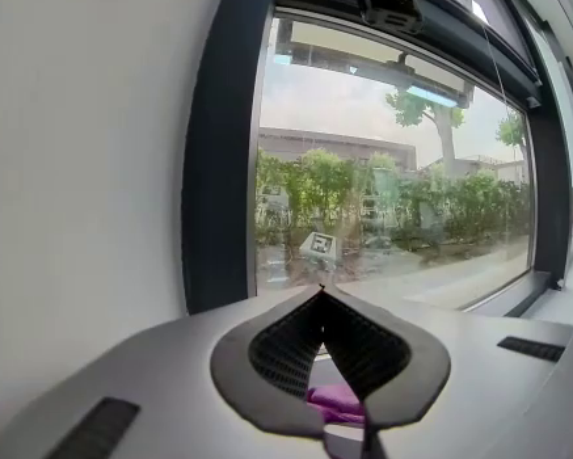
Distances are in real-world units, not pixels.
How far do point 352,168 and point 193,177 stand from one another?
23.4 centimetres

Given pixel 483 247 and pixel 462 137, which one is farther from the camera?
pixel 483 247

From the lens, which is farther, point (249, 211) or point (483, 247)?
point (483, 247)

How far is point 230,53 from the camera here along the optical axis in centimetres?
11.3

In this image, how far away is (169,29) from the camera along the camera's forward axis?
83mm

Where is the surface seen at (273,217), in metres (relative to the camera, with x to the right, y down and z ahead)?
(-0.019, -0.017, 0.280)

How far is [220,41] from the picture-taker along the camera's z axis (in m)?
0.110

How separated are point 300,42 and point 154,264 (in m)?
0.358

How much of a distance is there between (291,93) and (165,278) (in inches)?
11.00

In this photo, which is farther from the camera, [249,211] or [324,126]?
[324,126]

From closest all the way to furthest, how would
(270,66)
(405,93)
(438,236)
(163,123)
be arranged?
(163,123), (270,66), (405,93), (438,236)

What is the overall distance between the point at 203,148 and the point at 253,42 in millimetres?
94

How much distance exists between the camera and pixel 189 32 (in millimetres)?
94

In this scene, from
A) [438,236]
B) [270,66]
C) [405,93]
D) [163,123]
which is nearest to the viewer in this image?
[163,123]

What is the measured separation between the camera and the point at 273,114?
254mm

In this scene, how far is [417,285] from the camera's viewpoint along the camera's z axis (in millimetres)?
330

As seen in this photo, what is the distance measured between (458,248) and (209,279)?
0.458 meters

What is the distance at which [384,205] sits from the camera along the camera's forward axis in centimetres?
29.8

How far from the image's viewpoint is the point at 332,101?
0.260 m

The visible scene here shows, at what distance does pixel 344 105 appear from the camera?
0.263 m

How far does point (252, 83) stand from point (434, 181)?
14.20 inches

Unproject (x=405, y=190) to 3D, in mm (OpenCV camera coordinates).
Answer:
(206, -62, 299)

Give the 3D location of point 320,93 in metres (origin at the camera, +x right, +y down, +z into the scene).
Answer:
(0.048, -0.208, 0.256)
